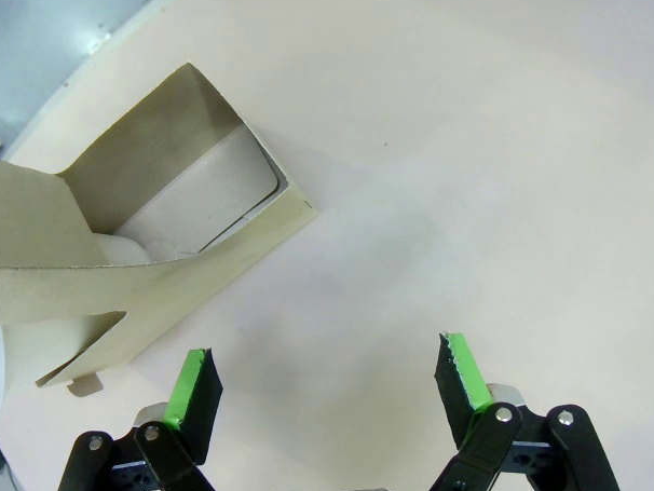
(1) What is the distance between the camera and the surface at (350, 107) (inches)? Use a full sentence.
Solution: The distance from the camera to the surface at (350, 107) is 9.7 inches.
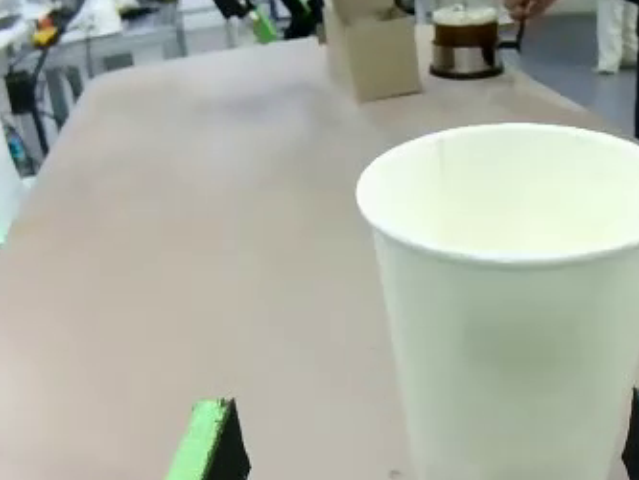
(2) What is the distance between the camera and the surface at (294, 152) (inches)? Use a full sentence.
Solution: The distance from the camera to the surface at (294, 152) is 27.1 inches.
